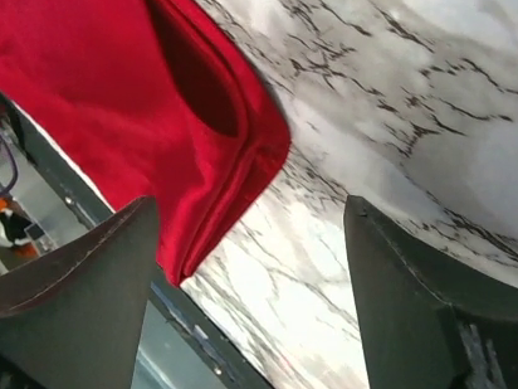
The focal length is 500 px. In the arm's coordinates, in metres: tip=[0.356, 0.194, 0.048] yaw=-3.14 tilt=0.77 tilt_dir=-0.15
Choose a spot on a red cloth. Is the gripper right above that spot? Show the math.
Red cloth: at (88, 35)
Spot straight below the gripper: (317, 152)
Offset right in the image ≈ -0.135 m
Offset up in the image ≈ -0.009 m (measured parallel to the ground, though from here the point appears above the landing spot)
Image right, in the arm's axes = (cos(yaw), sin(yaw)) = (cos(-3.14), sin(-3.14)) = (-1.000, -0.002)
Image up, in the arm's axes = (-sin(yaw), cos(yaw)) = (0.002, -1.000)
Move = offset right × image right + offset up × image up = -0.135 × (-1.000, -0.002) + (-0.009) × (0.002, -1.000) = (0.135, 0.009) m
Target = tip + move = (0.356, 0.194) + (0.135, 0.009) = (0.491, 0.203) m
Length of the move = √(0.135² + 0.009²) = 0.135 m
Lined up (within 0.02 m)? 0.135 ≥ 0.02, so no
